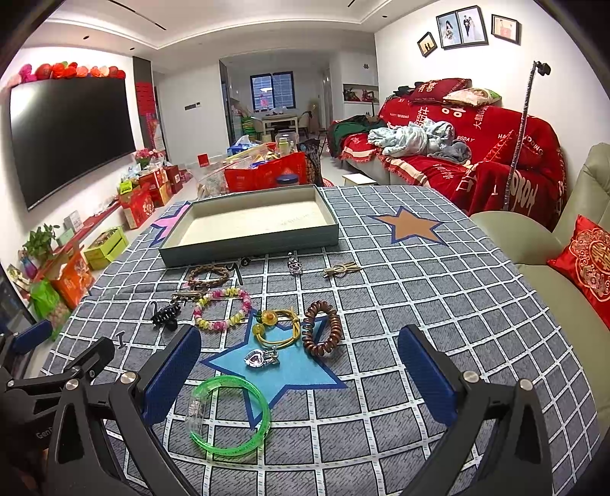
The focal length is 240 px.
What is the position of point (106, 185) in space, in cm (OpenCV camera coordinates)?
(-215.3, -84.6, 186.2)

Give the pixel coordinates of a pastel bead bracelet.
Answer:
(223, 307)

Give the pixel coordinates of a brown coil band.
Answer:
(321,331)

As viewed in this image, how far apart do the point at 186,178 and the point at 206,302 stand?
3.48 metres

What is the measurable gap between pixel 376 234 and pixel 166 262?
1.167 feet

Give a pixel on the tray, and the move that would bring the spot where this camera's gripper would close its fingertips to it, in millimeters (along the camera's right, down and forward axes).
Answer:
(249,250), offset (-75, -53, 220)

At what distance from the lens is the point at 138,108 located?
7.497 feet

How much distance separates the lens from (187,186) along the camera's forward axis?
2.93 m

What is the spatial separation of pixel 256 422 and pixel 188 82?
538.2 cm

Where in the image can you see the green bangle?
[228, 414]

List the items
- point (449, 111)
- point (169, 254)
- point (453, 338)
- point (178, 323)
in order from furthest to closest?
point (449, 111)
point (169, 254)
point (178, 323)
point (453, 338)

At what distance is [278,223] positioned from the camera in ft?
1.41

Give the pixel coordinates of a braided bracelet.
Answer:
[207, 275]

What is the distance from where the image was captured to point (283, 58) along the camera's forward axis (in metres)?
4.39

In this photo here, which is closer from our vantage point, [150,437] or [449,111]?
[150,437]

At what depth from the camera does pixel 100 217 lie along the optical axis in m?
1.52

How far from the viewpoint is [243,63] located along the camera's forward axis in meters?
4.31

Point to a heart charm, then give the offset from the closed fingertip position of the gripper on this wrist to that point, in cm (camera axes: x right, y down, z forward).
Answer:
(261, 357), offset (-3.6, 5.5, 7.8)

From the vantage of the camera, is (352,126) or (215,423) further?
(352,126)

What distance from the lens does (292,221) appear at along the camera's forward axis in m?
0.43

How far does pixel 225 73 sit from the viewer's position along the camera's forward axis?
147.81 inches

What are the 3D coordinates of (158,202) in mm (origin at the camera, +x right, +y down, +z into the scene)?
(-1621, -675, 2306)

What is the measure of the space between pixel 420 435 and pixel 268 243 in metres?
0.31
